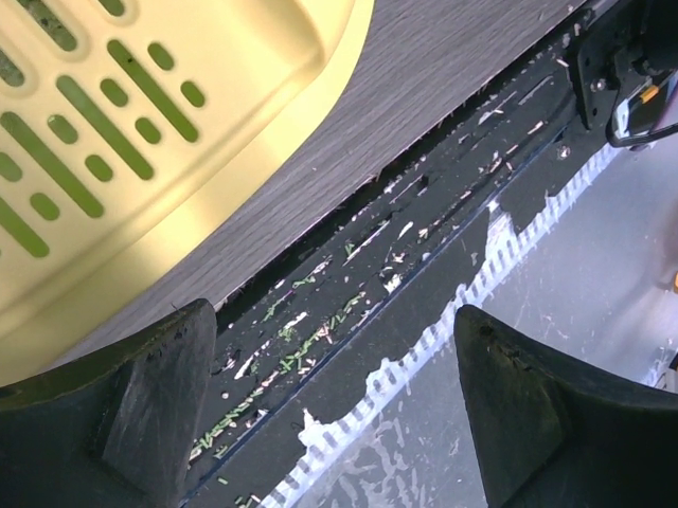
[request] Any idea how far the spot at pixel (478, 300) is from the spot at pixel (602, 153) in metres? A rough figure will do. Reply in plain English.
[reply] Measured point to point, the spot at pixel (478, 300) and the spot at pixel (602, 153) are 0.17 metres apart.
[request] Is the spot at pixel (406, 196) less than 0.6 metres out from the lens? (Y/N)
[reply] Y
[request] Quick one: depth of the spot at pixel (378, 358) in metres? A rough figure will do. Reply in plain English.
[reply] In camera coordinates, the spot at pixel (378, 358) has a depth of 0.29 metres.
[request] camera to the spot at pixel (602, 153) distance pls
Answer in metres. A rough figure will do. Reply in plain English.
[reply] The distance from the camera to the spot at pixel (602, 153) is 0.38 metres.
